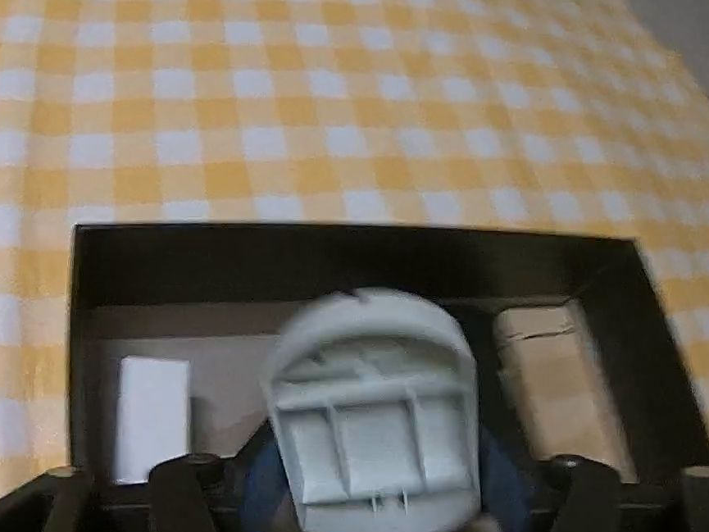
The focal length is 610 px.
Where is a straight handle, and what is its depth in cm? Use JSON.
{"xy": [378, 430], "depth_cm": 13.9}
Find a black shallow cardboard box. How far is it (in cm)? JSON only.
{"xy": [656, 316], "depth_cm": 21.4}
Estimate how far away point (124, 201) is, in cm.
23.3
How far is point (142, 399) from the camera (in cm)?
16.6
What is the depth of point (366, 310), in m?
0.133
